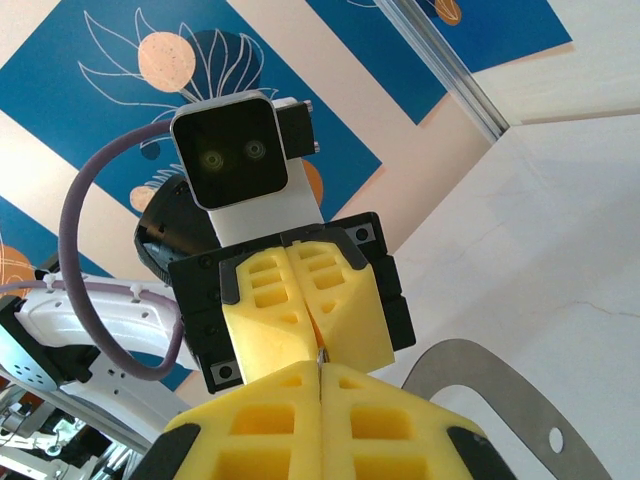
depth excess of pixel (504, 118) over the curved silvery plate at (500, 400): 424 mm.
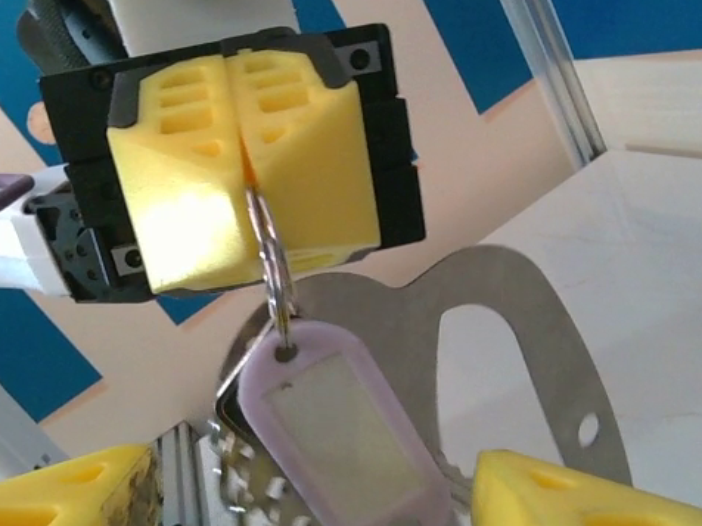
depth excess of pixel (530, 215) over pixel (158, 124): 697 mm.
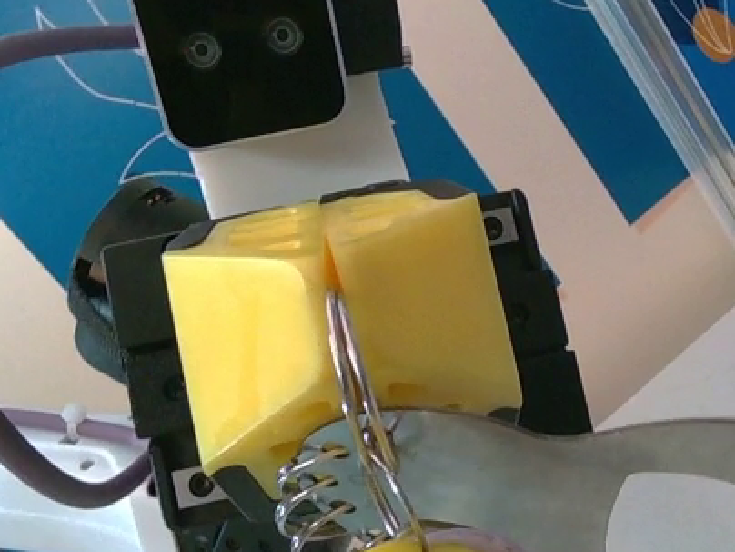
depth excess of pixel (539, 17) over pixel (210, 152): 615 mm.
